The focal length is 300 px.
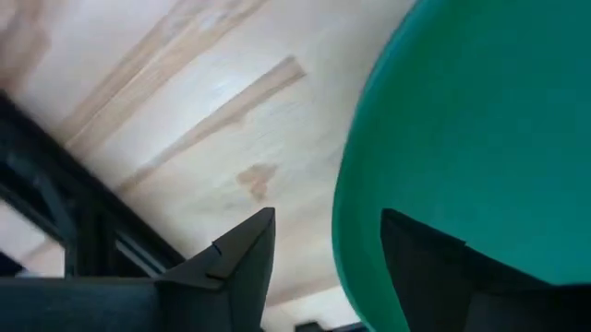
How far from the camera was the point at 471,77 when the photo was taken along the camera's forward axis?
0.464ft

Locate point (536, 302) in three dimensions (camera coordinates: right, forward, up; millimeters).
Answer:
(35, 44, -20)

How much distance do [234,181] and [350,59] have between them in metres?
0.116

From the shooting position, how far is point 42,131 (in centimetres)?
21.6

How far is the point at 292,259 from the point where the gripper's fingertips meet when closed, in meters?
0.155

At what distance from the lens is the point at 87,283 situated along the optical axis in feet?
0.113

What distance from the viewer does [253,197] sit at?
22.3 centimetres

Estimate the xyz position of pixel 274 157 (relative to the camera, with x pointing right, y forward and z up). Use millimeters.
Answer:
(-16, 201, 8)

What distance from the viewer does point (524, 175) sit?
0.165 metres

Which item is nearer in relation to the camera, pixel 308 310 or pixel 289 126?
pixel 289 126

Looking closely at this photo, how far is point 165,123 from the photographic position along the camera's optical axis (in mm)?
200

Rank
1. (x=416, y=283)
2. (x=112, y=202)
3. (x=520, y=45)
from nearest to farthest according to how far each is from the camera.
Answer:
(x=416, y=283) < (x=520, y=45) < (x=112, y=202)

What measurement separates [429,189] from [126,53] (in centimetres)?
19.5

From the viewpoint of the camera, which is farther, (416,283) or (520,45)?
(520,45)

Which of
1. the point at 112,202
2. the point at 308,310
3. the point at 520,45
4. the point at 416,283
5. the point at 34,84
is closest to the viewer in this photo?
the point at 416,283

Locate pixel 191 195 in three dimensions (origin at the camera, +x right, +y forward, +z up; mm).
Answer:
(-83, 231, -20)

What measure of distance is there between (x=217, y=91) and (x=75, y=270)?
15.8cm

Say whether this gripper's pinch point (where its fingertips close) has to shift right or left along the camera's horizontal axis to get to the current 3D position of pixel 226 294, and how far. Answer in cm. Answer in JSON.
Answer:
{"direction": "left", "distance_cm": 2.3}

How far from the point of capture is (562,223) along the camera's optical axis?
0.176m

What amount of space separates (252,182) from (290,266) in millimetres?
91

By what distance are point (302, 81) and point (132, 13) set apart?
0.336 feet

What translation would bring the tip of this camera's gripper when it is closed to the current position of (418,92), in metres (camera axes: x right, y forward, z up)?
(0.047, 0.033, 0.055)

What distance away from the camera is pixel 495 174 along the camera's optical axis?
0.166 metres

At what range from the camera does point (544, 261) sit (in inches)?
7.38

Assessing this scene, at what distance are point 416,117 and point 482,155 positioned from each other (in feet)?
0.154

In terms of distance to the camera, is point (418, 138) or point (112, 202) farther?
point (112, 202)

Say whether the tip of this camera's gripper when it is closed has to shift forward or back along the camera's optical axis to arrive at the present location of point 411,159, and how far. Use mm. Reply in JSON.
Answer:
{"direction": "forward", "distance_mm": 47}
